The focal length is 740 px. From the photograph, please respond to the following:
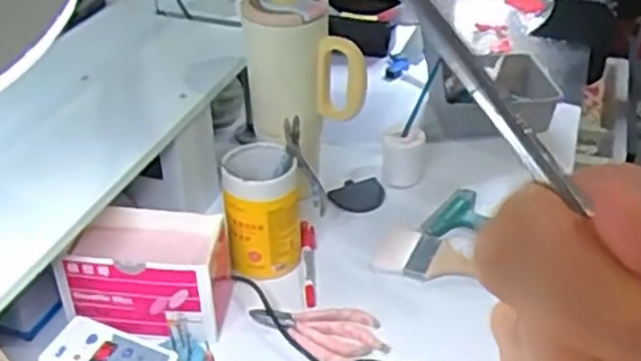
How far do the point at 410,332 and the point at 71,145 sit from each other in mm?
400

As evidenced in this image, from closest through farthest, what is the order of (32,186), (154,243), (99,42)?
(32,186)
(154,243)
(99,42)

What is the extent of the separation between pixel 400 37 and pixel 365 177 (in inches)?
16.32

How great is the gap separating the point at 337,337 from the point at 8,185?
34.9cm

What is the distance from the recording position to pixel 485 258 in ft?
0.44

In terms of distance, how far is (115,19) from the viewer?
3.017ft

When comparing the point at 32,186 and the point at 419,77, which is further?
the point at 419,77

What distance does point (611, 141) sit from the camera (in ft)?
4.33

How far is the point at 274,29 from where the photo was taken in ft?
2.62

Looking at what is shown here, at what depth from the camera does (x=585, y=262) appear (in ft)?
0.40

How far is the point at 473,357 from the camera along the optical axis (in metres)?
0.76

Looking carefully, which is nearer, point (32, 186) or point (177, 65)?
point (32, 186)

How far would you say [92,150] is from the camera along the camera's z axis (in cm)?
75.4

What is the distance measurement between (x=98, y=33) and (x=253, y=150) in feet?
0.81

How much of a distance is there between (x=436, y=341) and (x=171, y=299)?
0.28m

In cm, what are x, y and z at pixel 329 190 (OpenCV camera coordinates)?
(1.2, 1.3, 95.6)

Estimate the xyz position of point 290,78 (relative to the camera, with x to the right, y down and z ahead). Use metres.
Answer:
(-0.034, -0.117, 0.842)

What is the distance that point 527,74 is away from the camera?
113.7cm

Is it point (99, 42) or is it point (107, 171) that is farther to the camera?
point (99, 42)

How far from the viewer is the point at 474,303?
0.80 m

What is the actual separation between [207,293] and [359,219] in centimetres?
26.4

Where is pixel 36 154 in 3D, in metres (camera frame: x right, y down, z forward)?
(-0.273, -0.025, 0.718)

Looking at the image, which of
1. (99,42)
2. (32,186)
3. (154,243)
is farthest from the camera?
(99,42)
